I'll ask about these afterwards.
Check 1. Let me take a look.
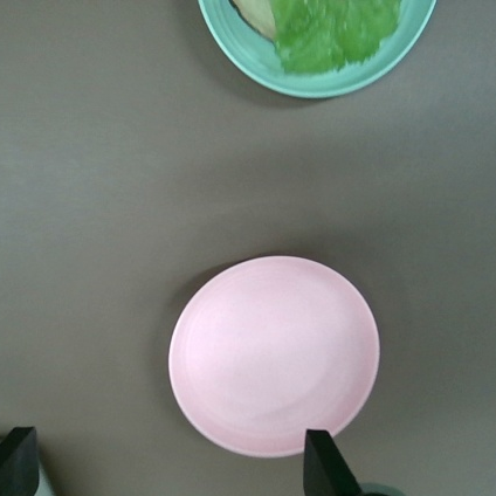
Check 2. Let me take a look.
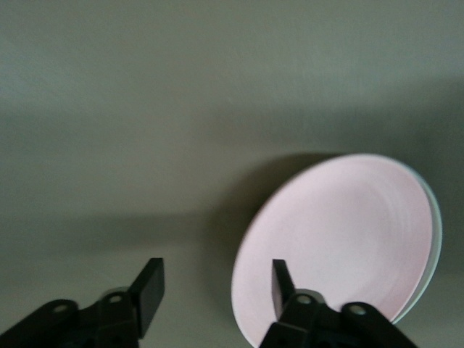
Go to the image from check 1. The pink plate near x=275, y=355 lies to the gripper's right.
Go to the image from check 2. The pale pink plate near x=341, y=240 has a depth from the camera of 250 mm.
